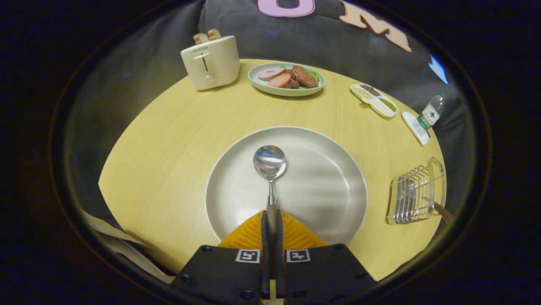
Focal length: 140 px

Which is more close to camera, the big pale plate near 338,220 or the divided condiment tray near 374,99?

The big pale plate

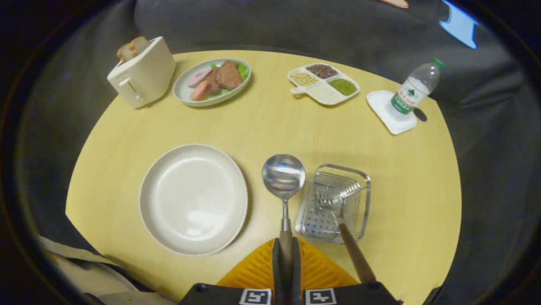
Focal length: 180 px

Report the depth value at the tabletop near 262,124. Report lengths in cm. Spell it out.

Thirty-seven centimetres

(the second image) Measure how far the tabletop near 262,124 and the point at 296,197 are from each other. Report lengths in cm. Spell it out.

Eighteen centimetres

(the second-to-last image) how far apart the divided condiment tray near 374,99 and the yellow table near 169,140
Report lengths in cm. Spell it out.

Fifty-six centimetres

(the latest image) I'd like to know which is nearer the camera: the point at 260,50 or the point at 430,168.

The point at 430,168

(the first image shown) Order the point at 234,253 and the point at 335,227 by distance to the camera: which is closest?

The point at 234,253

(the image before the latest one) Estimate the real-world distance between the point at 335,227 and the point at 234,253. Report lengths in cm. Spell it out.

Fourteen centimetres

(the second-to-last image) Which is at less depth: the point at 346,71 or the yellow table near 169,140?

The yellow table near 169,140

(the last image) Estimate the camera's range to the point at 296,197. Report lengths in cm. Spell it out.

Twenty-nine centimetres

